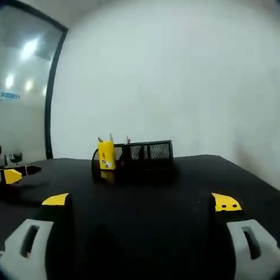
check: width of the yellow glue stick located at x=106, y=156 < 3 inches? yes
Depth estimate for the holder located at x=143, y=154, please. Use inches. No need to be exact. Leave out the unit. 15
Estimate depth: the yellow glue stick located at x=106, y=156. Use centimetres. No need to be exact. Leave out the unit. 34
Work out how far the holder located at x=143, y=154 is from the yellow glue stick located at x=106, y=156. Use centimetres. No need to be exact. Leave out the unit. 11
